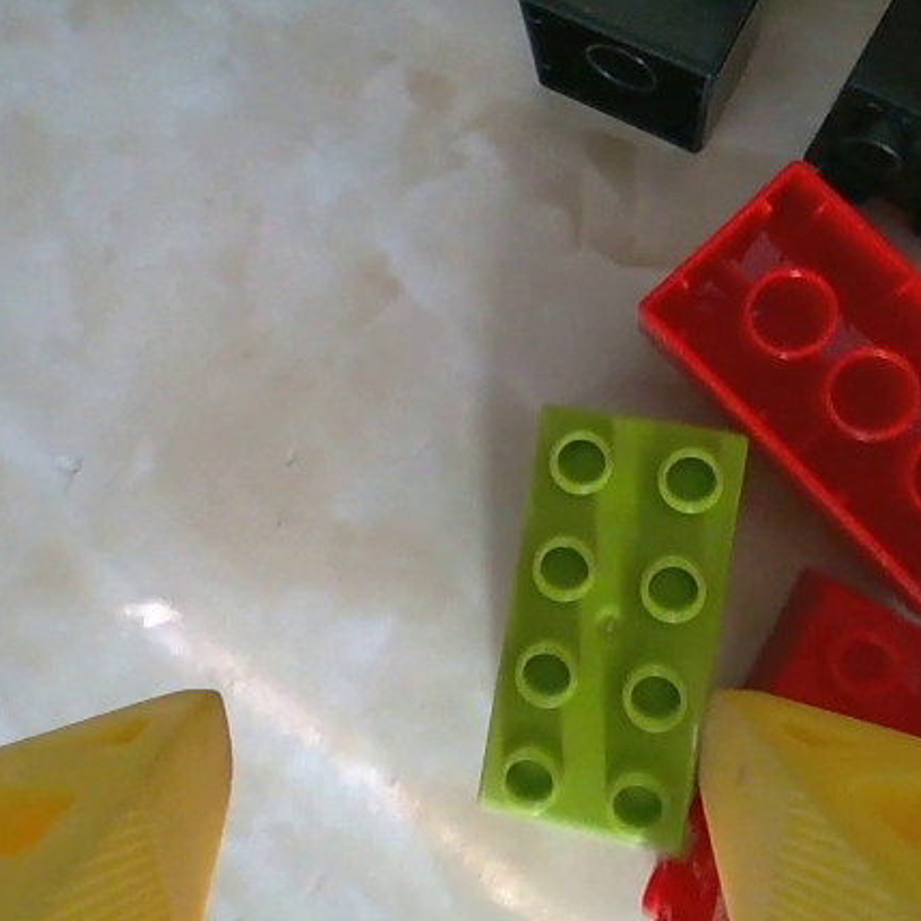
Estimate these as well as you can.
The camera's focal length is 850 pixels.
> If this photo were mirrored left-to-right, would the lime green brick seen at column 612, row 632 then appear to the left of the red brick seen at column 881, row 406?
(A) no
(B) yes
A
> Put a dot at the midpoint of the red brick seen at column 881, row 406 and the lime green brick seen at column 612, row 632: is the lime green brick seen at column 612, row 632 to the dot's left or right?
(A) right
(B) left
B
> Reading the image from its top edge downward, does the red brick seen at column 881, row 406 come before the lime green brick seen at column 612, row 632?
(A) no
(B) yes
B
